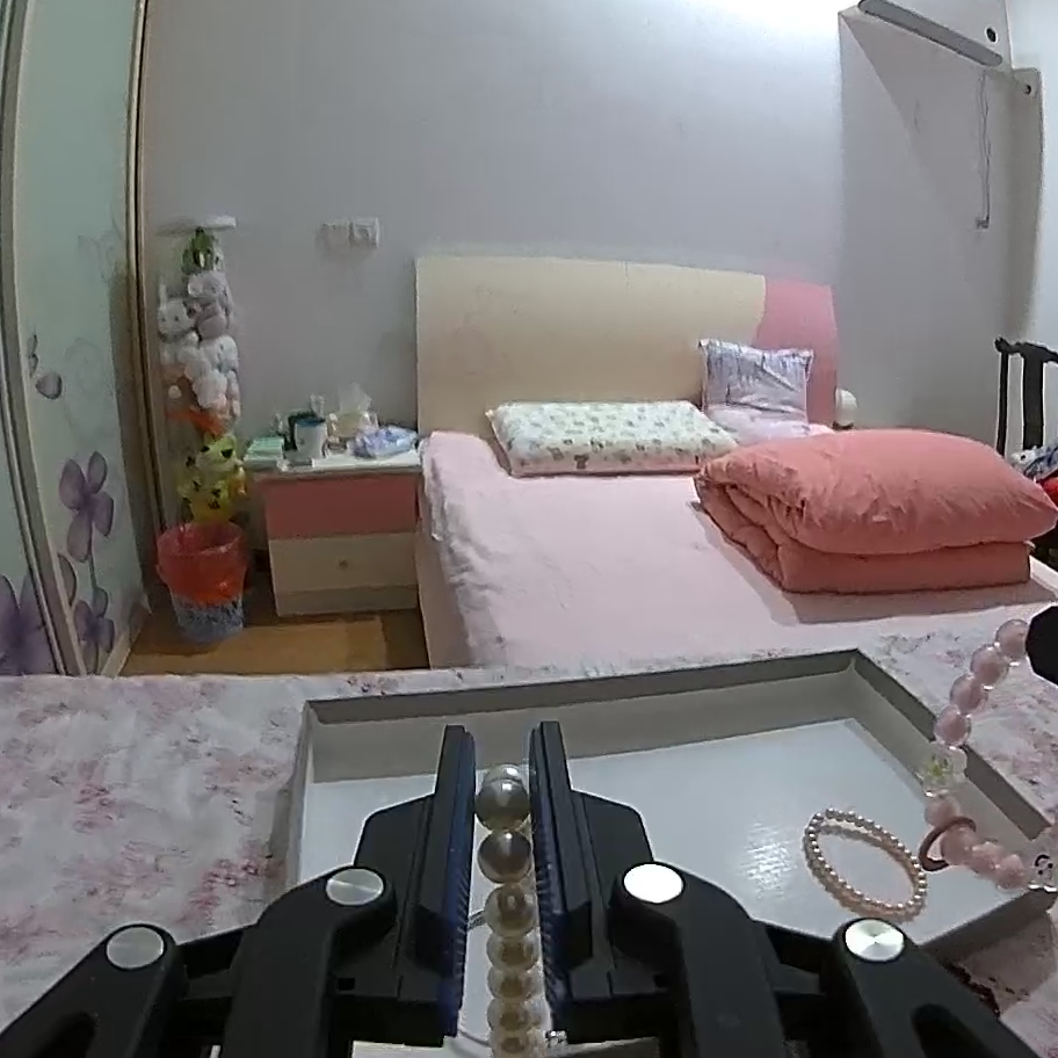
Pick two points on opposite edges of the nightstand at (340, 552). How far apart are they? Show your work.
Actual size: about 46.6 cm
Edge pixels: (335, 455), (344, 613)
Size in pixels = sqrt((344 - 335)^2 + (613 - 455)^2) = 158 px
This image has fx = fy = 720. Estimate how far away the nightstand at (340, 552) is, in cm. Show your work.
Distance = focal length * actual size / size in pixels = 720 * 46.6 / 158 = 212.4 cm
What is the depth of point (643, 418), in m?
2.066
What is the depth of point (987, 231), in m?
2.312
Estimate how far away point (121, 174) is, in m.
1.672
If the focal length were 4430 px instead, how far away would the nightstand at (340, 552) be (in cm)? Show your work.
Distance = focal length * actual size / size in pixels = 4430 * 46.6 / 158 = 1306.6 cm
